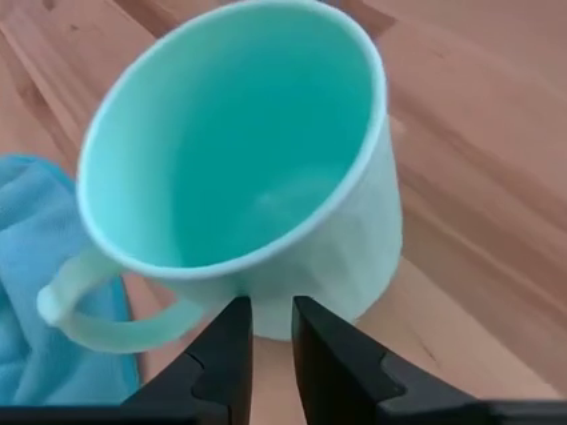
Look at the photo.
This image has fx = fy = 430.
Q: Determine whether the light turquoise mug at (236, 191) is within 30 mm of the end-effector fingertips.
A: no
